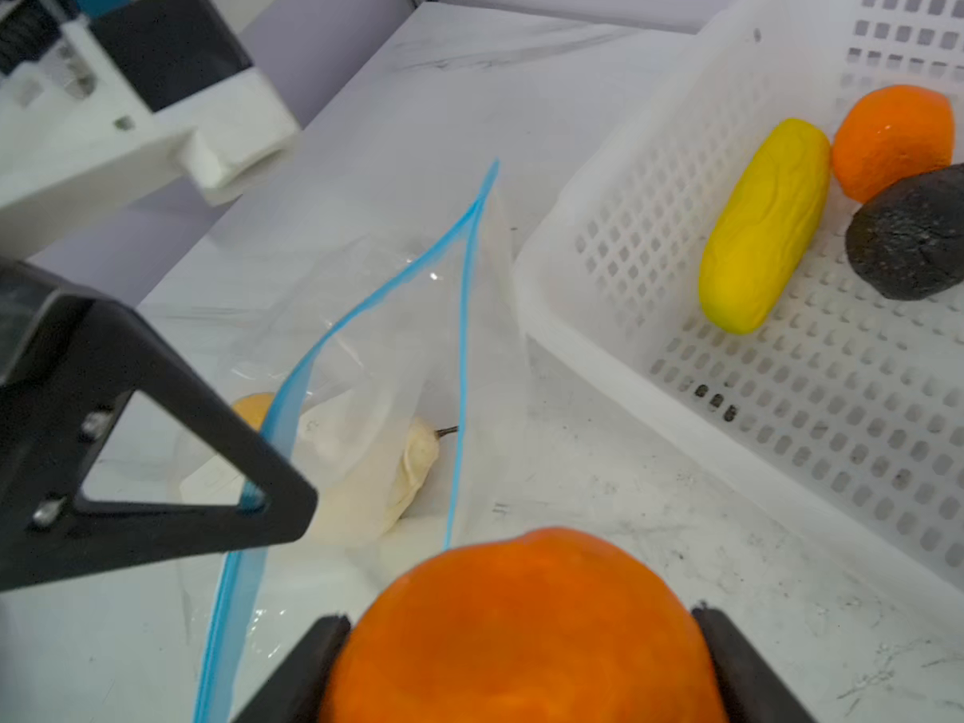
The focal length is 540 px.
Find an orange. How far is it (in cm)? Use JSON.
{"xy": [520, 701], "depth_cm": 6.1}
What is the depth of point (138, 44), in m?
0.14
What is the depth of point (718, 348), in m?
0.31
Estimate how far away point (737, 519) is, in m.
0.27
